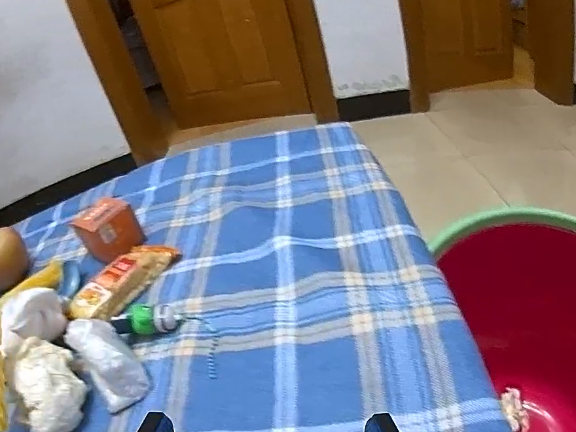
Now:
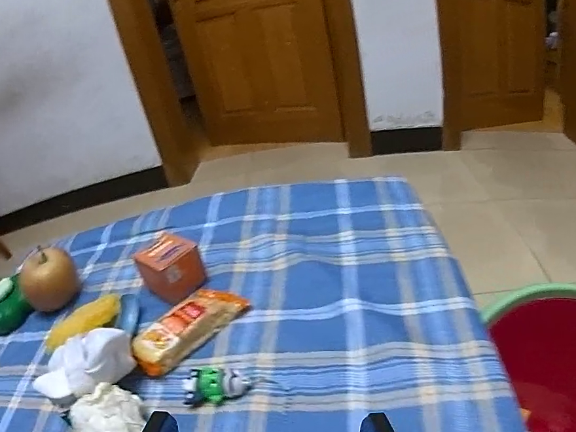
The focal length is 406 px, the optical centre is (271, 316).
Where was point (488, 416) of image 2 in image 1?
[432, 342]
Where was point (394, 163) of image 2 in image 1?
[363, 129]
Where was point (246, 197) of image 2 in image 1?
[187, 158]
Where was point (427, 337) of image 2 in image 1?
[362, 266]
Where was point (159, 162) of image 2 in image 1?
[127, 149]
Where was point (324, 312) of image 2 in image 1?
[255, 253]
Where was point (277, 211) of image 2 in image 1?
[217, 167]
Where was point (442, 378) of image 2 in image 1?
[378, 305]
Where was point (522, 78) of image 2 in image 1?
[488, 37]
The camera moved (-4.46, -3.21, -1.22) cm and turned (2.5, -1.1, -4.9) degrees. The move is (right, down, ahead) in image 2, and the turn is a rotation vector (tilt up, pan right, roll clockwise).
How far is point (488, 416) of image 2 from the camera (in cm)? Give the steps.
In image 1: (432, 342)
Lens distortion: too large to triangulate
Depth ~ 22.6 cm
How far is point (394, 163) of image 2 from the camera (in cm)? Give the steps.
In image 1: (363, 129)
Lens distortion: too large to triangulate
Depth ~ 166.2 cm
